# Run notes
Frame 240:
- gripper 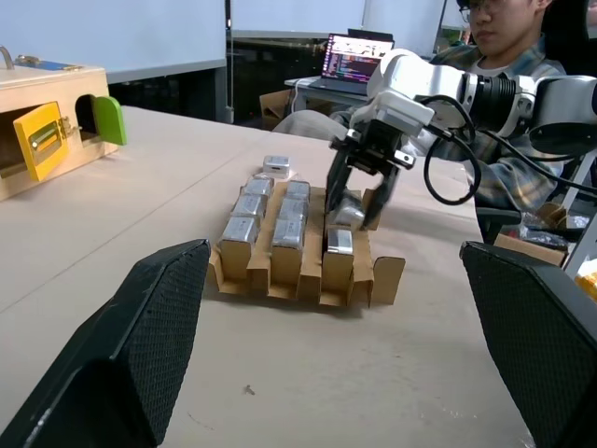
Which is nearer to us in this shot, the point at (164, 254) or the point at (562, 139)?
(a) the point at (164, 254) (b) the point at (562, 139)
a
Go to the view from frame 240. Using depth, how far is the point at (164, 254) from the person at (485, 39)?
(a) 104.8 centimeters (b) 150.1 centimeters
a
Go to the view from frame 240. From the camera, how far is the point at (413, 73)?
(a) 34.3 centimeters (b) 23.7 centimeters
a
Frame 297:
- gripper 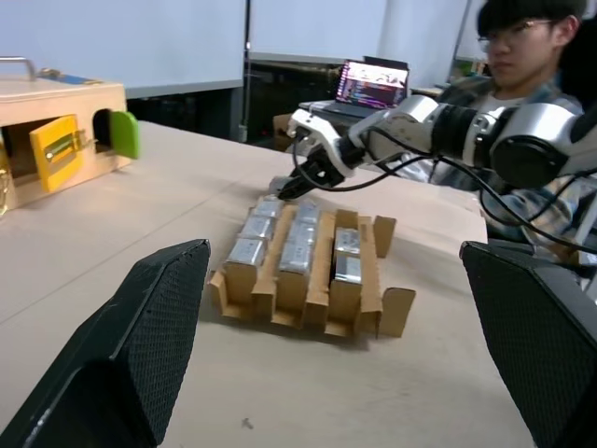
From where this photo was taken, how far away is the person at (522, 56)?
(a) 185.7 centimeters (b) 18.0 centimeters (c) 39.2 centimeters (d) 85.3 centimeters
d
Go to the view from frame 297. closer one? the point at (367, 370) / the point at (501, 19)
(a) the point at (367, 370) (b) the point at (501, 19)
a
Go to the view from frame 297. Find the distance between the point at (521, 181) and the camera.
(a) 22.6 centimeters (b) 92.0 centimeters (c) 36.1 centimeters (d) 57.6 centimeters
c
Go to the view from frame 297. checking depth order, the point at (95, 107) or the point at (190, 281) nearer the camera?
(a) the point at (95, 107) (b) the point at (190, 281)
b
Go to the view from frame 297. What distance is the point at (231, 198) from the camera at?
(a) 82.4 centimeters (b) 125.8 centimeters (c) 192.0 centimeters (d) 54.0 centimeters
d
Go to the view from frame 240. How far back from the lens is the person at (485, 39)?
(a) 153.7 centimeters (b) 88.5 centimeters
b
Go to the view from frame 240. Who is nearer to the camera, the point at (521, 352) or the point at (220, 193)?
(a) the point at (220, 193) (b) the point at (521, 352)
b
